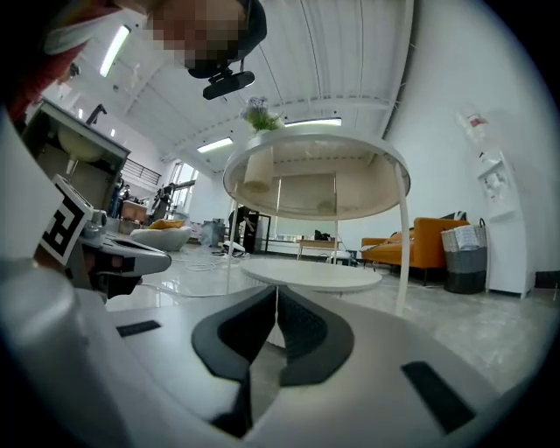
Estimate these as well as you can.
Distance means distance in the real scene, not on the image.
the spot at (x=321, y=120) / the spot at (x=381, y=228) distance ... 8.6 ft
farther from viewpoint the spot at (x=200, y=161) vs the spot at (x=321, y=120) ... the spot at (x=200, y=161)
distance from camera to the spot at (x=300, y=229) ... 12.1 ft
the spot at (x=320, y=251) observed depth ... 10.7 ft
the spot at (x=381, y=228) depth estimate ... 8.5 ft
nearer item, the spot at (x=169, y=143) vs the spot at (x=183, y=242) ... the spot at (x=183, y=242)
